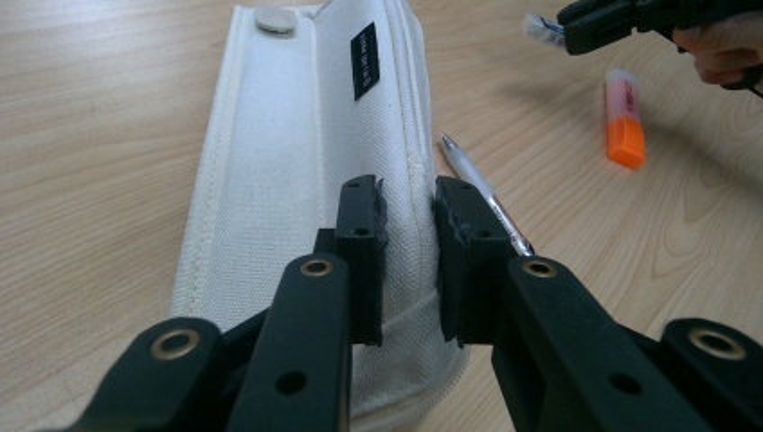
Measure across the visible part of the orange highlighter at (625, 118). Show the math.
Actual size ~ 2.4 cm
Edge pixels: (608, 119), (640, 118)
Size in the image = sqrt((640 - 608)**2 + (119 - 118)**2) = 32 px
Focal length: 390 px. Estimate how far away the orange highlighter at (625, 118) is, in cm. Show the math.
Distance = focal length * actual size / size in the image = 390 * 2.4 / 32 = 29.2 cm
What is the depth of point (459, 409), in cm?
16.0
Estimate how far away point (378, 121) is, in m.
0.145
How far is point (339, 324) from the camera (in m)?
0.061
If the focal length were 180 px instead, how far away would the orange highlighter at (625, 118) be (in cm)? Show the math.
Distance = focal length * actual size / size in the image = 180 * 2.4 / 32 = 13.5 cm
